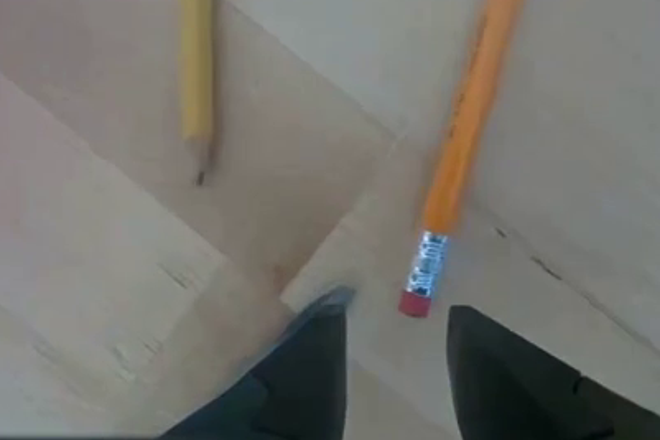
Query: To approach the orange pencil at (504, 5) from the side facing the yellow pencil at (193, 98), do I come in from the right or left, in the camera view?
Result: left
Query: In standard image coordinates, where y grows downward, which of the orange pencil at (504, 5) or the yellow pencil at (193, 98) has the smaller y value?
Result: the orange pencil
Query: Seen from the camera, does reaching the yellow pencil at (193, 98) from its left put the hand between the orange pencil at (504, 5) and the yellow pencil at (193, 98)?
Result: no
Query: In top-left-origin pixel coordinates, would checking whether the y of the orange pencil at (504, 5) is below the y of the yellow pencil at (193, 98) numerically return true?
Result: yes
